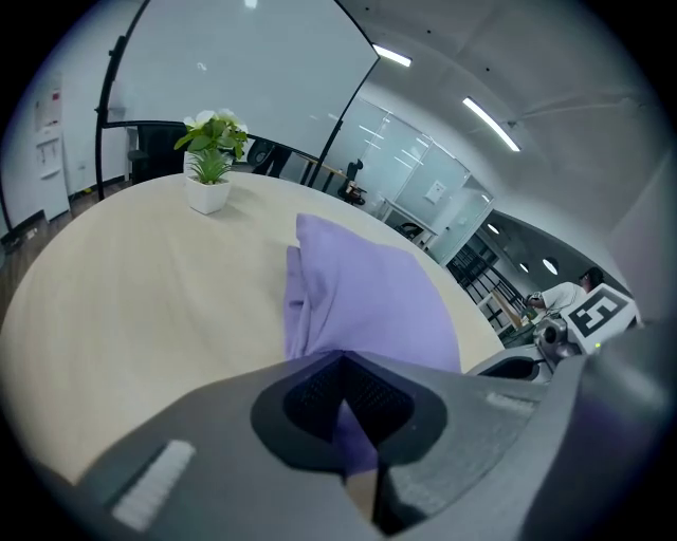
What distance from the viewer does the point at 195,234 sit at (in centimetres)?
14.8

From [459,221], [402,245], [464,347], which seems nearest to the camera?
[464,347]

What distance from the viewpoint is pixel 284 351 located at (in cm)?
11.2

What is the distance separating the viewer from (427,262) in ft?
1.77

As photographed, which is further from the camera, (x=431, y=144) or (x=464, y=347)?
(x=431, y=144)

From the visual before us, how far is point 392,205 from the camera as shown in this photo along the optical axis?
236.3 cm

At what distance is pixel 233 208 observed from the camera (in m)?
0.22

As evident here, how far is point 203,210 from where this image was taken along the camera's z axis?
0.17m

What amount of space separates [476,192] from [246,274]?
17.292 ft

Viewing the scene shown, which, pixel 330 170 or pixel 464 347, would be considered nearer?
pixel 464 347

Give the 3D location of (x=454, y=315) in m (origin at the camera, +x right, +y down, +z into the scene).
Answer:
(0.262, 0.096, 0.314)

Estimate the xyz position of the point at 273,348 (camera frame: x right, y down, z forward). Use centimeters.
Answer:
(-5.1, 5.7, 11.0)

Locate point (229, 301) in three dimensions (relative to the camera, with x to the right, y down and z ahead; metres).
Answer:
(-0.094, 0.024, 0.119)

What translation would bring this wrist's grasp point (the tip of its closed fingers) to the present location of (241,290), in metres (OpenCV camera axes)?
(-0.098, -0.038, 0.023)

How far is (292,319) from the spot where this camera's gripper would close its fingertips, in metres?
0.05

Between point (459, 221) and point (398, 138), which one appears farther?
point (459, 221)

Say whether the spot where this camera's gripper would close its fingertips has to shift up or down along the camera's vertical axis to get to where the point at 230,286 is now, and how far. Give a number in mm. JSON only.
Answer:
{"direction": "up", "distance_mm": 41}

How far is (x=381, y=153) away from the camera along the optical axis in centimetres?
282.0

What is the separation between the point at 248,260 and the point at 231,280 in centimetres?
3.6

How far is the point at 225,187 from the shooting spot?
183 millimetres

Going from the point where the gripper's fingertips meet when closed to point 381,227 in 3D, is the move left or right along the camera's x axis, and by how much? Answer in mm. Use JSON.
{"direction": "right", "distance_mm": 150}

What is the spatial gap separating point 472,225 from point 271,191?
4.58 meters

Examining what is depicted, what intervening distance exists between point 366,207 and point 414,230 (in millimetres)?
1206

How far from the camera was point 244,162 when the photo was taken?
290.3 cm

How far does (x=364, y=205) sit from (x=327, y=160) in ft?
4.27

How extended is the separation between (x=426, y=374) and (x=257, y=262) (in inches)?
7.11

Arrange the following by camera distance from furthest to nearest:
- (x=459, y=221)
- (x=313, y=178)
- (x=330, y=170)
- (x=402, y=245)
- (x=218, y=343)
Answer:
(x=459, y=221), (x=330, y=170), (x=313, y=178), (x=402, y=245), (x=218, y=343)
